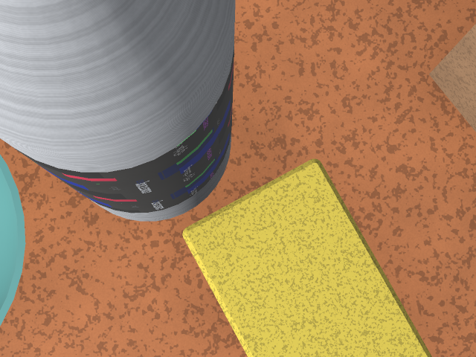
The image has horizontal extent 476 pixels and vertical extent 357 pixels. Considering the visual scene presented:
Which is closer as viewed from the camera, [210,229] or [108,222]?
[210,229]

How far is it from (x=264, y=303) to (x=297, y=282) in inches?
0.62

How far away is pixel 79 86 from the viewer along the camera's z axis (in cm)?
16.2

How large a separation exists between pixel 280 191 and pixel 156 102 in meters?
0.159

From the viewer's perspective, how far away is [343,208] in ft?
1.077

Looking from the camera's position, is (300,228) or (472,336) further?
(472,336)

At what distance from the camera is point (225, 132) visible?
0.286 meters

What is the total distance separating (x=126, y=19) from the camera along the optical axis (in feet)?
0.502

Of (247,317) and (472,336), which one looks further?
(472,336)

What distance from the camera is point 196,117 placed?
0.206m

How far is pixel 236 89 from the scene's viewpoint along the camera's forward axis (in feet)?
1.226

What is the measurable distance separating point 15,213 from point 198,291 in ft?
0.289

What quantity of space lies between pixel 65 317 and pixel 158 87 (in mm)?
211

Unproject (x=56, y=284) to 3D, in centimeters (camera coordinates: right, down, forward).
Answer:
(-8.2, 4.8, 36.0)

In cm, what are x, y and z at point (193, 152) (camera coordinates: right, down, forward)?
(-1.4, -0.8, 24.2)

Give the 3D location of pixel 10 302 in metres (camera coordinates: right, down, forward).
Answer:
(-0.092, 0.050, 0.324)

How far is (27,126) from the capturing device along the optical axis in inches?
6.85

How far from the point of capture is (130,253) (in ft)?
1.189

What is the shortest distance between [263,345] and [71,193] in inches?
4.53

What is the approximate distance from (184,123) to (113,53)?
4.6 centimetres

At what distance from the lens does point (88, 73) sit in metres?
0.159
